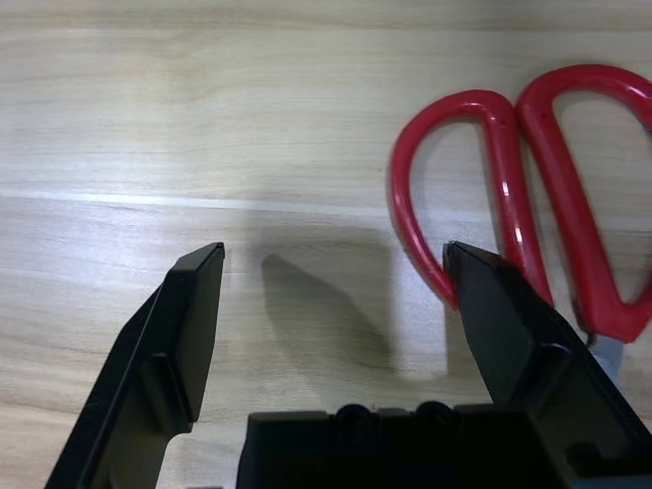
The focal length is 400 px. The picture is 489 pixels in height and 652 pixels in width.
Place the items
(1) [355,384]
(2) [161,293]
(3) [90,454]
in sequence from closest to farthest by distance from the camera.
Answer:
1. (3) [90,454]
2. (2) [161,293]
3. (1) [355,384]

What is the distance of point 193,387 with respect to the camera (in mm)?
92

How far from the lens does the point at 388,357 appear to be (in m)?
0.142

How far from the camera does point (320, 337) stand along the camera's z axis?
146 mm

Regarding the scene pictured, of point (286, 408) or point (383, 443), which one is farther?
point (286, 408)

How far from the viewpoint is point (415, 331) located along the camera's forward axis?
0.142 meters

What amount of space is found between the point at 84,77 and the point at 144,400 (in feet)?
0.496

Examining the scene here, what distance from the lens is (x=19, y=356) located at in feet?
0.516

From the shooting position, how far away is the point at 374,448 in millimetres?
61

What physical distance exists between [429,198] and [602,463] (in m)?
0.101

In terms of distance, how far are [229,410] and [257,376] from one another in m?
0.016

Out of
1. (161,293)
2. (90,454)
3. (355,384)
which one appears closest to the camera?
(90,454)

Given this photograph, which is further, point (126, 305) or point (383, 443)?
point (126, 305)

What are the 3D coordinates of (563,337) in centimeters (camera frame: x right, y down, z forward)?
(4.8, 1.8, 8.1)

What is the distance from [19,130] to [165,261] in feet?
0.292

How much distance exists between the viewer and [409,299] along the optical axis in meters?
0.144

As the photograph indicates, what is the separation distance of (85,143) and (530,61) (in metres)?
0.178

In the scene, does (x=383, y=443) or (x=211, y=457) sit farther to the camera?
(x=211, y=457)

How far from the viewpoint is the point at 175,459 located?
14.7cm

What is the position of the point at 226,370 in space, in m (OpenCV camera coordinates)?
(-0.036, 0.046, 0.148)

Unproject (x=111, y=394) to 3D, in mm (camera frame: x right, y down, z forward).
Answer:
(-37, 26, 70)

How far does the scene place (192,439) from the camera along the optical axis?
0.147m

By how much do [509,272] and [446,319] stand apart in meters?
0.046
